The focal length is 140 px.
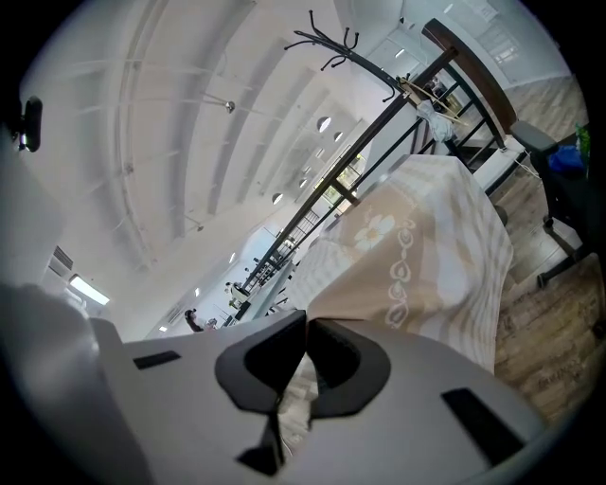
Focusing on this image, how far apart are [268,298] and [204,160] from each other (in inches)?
143.13

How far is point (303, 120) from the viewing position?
4293 mm

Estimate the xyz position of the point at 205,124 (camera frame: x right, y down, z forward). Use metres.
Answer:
(-2.041, -2.382, 2.087)

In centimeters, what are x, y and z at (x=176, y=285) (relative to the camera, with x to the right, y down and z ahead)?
(-355.0, 121.5, 306.0)

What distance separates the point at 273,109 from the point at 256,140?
1.07 meters

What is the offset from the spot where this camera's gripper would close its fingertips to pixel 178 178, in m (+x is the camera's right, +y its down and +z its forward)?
(-2.794, -1.433, 2.284)

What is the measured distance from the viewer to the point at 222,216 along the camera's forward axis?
473.4 centimetres

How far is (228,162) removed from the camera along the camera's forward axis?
137.40 inches

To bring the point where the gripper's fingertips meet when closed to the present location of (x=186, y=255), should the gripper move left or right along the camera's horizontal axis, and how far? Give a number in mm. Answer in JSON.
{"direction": "left", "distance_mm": 3556}

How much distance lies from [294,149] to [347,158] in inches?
207.19

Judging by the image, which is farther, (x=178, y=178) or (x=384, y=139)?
(x=178, y=178)

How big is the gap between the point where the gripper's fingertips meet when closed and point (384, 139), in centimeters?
263.9

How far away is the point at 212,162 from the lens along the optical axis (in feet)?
10.11

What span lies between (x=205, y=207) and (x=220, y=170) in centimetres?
127.1

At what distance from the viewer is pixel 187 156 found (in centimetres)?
219.0

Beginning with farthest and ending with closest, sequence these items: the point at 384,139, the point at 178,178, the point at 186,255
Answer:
the point at 186,255
the point at 178,178
the point at 384,139

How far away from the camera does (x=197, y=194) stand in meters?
3.29

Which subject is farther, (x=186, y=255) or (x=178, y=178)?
(x=186, y=255)

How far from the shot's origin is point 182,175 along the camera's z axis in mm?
2411

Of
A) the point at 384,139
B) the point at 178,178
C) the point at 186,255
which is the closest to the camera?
the point at 384,139

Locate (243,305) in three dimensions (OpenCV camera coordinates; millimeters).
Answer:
(-794, 819, 1662)

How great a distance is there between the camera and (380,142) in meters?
1.84

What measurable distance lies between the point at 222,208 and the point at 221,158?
198.5 centimetres

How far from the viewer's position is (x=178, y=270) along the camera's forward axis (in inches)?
127.55

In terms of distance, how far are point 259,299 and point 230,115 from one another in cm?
387.4
